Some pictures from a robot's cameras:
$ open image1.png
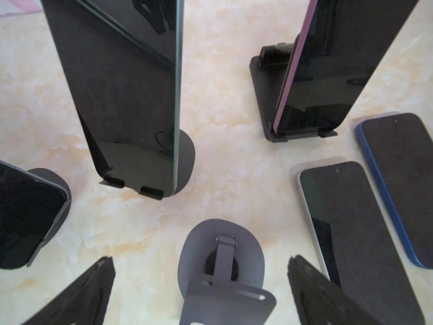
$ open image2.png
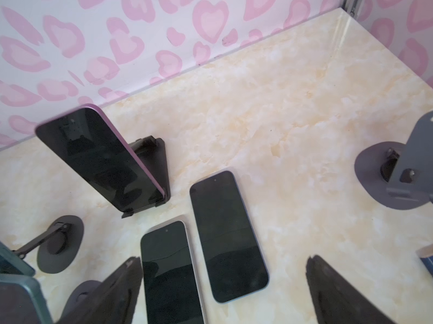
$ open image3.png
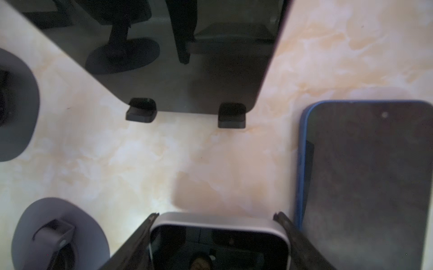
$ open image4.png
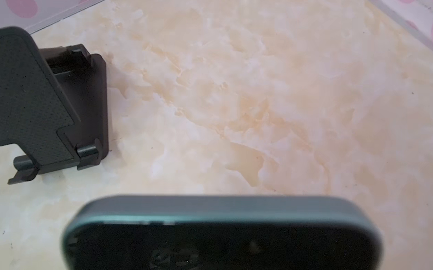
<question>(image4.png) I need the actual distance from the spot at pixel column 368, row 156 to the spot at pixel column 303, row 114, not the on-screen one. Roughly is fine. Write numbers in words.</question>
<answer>Six centimetres</answer>
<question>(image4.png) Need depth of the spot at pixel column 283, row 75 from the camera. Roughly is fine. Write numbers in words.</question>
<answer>Twenty-four centimetres</answer>
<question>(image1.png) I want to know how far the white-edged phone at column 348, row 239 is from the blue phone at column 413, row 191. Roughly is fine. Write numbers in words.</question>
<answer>Nine centimetres</answer>
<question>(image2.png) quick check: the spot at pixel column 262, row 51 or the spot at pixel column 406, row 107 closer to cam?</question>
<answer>The spot at pixel column 406, row 107</answer>
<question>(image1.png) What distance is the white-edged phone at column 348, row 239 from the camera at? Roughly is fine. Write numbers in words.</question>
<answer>Nineteen centimetres</answer>
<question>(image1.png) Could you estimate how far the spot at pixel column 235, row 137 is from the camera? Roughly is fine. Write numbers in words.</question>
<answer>Twenty-two centimetres</answer>
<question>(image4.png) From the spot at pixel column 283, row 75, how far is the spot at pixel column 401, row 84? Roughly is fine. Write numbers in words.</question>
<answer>Eleven centimetres</answer>
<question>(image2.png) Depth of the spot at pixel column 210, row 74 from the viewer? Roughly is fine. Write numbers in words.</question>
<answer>Thirty-nine centimetres</answer>
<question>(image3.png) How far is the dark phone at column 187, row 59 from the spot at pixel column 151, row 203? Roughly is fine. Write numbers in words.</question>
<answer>Ten centimetres</answer>
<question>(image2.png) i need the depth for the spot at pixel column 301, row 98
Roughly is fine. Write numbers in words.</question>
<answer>Thirty centimetres</answer>
